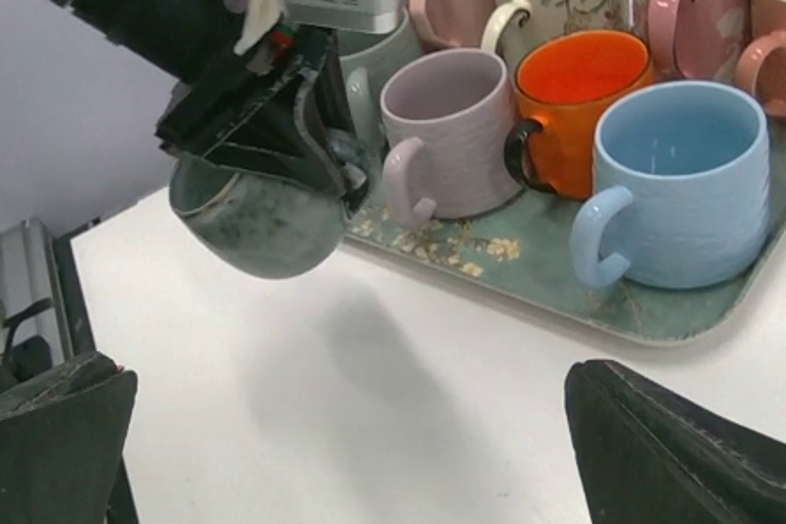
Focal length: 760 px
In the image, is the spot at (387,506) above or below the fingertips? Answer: below
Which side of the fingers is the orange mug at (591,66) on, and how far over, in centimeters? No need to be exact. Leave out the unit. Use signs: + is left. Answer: -16
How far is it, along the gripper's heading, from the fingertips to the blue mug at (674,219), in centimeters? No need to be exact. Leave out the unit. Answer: 21
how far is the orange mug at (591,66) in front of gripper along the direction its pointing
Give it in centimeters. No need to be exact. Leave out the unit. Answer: 36
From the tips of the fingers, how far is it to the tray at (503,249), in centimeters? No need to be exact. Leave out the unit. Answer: 39
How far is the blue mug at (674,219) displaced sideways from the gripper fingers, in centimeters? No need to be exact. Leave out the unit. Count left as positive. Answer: -18
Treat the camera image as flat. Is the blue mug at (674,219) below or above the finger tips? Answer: above
